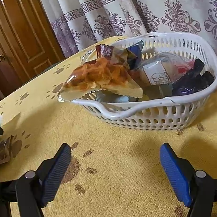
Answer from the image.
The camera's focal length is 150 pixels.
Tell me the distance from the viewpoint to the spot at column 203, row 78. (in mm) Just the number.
109
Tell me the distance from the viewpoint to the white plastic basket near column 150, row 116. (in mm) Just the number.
120
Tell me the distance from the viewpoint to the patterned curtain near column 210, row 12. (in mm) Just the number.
151
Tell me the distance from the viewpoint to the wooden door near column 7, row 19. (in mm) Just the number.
885
